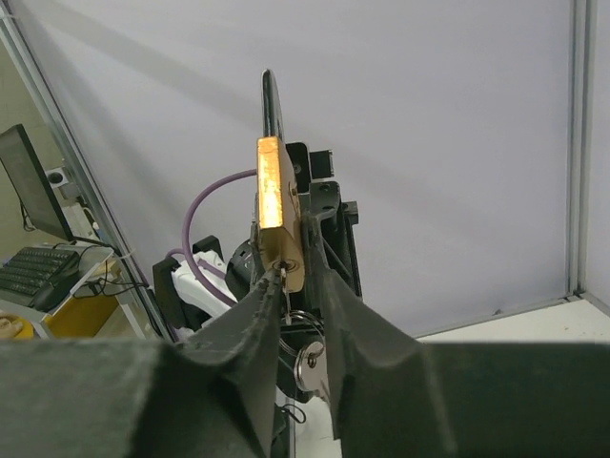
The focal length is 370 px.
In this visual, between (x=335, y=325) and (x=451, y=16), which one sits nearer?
(x=335, y=325)

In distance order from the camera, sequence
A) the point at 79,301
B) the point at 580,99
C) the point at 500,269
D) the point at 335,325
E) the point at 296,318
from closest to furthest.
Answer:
the point at 335,325, the point at 296,318, the point at 580,99, the point at 500,269, the point at 79,301

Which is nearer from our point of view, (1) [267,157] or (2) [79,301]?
(1) [267,157]

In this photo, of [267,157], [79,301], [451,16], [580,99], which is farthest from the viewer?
[79,301]

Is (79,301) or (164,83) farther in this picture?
(79,301)

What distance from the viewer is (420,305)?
93.7 centimetres

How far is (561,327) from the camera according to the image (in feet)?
2.62

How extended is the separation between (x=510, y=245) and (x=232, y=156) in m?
0.68

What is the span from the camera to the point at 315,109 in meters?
0.75

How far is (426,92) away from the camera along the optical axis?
73.8 centimetres

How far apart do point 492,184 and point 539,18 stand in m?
0.32

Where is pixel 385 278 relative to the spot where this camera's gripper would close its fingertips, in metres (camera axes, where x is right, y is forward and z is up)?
(0.194, 0.753, -0.096)

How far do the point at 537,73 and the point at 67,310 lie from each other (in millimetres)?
2929

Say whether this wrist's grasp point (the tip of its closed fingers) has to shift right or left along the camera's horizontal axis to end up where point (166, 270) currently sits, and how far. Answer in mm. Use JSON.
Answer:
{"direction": "left", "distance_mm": 179}

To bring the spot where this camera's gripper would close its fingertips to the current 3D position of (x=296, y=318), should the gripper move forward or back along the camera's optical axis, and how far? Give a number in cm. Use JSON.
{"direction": "forward", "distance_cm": 7.2}

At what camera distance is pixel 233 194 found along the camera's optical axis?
81.1 cm

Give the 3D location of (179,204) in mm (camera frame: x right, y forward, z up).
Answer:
(-280, 818, 59)

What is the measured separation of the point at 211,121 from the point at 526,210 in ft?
2.38

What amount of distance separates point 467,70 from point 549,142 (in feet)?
0.81

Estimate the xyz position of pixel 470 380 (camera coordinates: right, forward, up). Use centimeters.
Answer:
(1.4, 3.2, -1.3)

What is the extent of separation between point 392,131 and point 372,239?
0.24 m

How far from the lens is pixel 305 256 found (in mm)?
165

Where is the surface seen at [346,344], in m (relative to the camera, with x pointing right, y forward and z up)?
(0.008, 0.078, -0.024)

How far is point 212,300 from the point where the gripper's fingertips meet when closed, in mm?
313

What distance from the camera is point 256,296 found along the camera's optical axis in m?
0.11

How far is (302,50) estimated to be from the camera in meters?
0.70

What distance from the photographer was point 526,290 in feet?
3.04
